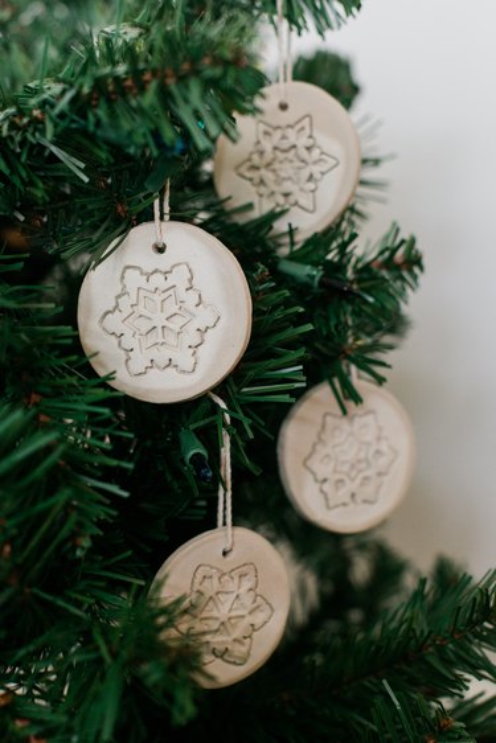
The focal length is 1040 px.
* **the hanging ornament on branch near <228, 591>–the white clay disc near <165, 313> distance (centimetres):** 12
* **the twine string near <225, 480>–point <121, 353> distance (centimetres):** 7
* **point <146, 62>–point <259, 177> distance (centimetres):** 12
